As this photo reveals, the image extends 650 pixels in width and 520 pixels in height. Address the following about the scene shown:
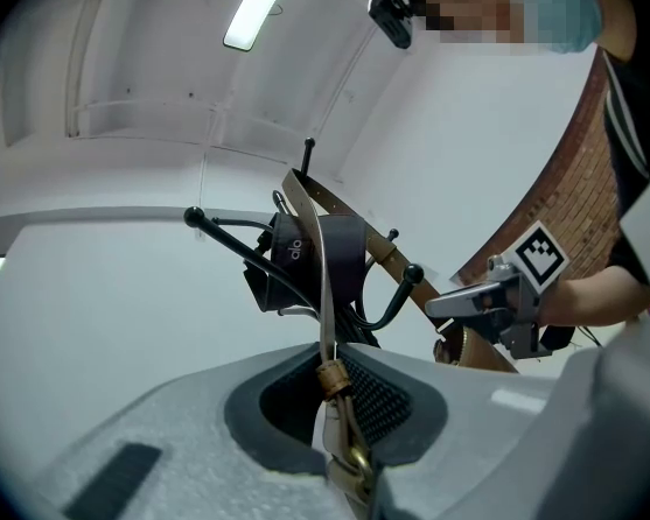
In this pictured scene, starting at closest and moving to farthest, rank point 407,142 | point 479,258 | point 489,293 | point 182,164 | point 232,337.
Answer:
point 489,293 < point 232,337 < point 182,164 < point 479,258 < point 407,142

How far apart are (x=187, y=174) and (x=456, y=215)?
1893 mm

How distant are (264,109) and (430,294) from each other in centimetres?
196.7

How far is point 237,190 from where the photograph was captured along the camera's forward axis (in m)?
0.999

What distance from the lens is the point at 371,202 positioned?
173.1 cm

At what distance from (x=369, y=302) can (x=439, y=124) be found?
5.242ft

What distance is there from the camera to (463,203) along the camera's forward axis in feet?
3.488

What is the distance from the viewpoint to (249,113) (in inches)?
50.56

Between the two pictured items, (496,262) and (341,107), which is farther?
(341,107)

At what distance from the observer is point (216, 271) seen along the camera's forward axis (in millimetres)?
623

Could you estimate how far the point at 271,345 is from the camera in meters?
0.528

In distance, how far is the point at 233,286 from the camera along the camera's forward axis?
61.6cm

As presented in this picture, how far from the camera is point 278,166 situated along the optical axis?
1563 mm

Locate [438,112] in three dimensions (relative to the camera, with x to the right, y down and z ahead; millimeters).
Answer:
(977, -1302, 1095)

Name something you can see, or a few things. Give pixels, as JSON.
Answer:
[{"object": "brass ring", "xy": [361, 459]}]

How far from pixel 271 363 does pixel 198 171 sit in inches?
53.54

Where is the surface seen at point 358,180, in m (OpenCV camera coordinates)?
(0.375, -0.902, 1.854)

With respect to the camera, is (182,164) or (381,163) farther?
(381,163)
